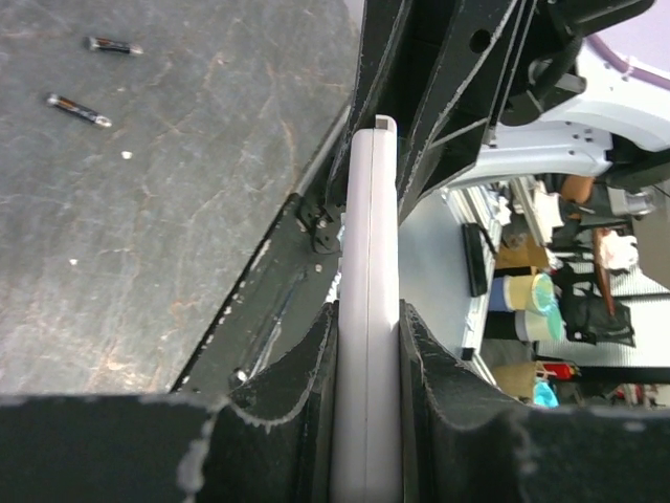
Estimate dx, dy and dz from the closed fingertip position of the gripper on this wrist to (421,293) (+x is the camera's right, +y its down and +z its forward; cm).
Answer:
(13.9, 5.4, 62.2)

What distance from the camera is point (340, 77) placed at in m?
0.66

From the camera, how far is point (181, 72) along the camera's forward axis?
1.435ft

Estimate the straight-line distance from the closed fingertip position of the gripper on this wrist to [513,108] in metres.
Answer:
0.23

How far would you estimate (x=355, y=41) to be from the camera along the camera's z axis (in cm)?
70.3

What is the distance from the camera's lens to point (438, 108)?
0.17 m

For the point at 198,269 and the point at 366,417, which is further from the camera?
the point at 198,269

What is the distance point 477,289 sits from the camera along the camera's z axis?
95.1 centimetres

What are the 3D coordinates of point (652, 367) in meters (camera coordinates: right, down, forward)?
(2.773, 1.013, 3.673)

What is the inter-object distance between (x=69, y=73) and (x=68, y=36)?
3.0 cm

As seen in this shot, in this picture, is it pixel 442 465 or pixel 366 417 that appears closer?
pixel 442 465

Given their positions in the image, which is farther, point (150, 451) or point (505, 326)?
point (505, 326)

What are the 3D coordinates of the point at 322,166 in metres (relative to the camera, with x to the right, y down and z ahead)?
(-0.014, -0.110, 0.586)

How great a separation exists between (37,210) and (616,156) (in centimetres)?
51.9

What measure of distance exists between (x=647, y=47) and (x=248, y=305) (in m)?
0.66

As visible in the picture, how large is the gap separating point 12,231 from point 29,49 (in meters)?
0.13

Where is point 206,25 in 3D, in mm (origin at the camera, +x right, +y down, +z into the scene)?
(-130, -230, 469)

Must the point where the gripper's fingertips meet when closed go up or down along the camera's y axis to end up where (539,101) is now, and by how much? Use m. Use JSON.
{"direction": "up", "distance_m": 0.125}

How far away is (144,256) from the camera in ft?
1.27

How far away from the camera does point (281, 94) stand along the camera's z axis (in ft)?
1.79

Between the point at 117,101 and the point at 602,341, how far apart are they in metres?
4.26

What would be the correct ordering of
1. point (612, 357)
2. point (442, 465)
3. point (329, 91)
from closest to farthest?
point (442, 465) < point (329, 91) < point (612, 357)

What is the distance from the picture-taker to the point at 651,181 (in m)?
0.46

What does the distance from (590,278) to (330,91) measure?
363.1 centimetres

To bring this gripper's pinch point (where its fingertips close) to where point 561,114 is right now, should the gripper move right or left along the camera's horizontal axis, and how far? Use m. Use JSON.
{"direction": "right", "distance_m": 0.181}

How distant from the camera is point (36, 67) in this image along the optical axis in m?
0.34

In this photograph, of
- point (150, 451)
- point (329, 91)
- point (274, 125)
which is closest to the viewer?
point (150, 451)
